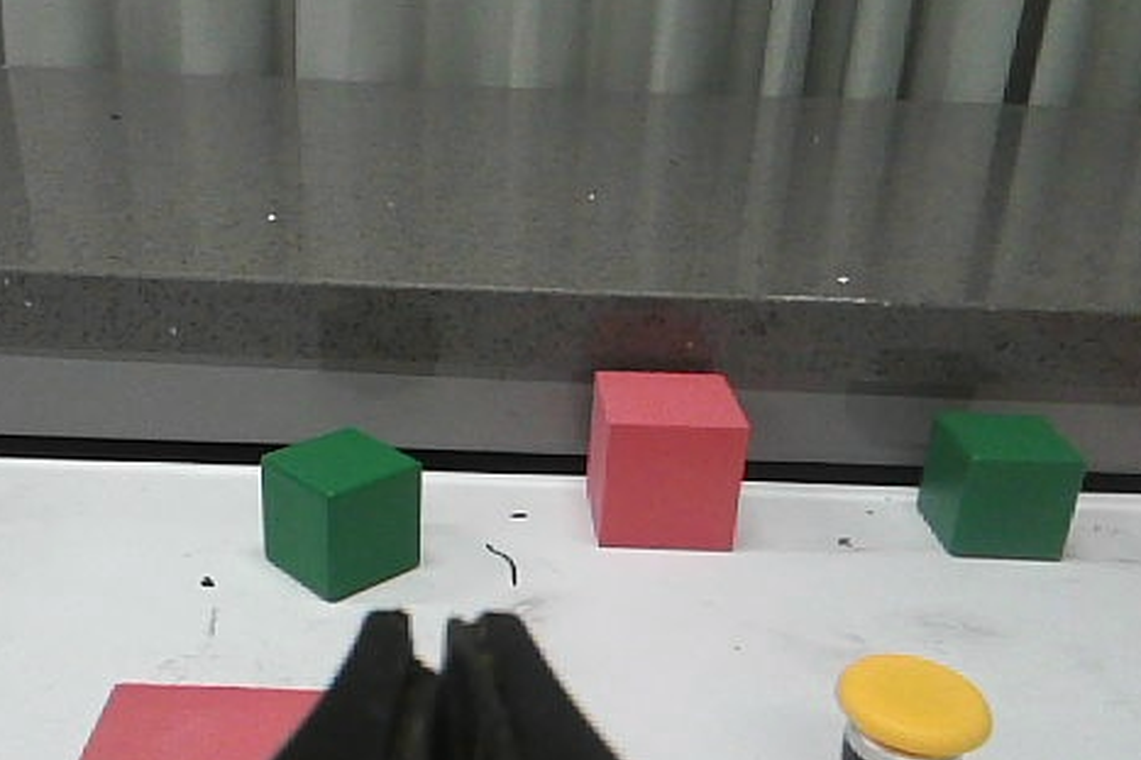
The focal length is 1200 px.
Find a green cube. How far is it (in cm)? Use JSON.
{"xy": [343, 492], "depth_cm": 46.6}
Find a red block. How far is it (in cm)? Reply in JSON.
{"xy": [668, 431], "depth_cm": 50.4}
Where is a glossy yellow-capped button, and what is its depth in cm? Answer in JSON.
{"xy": [912, 705], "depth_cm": 30.9}
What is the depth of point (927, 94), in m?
1.161
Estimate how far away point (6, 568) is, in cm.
49.9
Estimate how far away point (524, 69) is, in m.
1.135
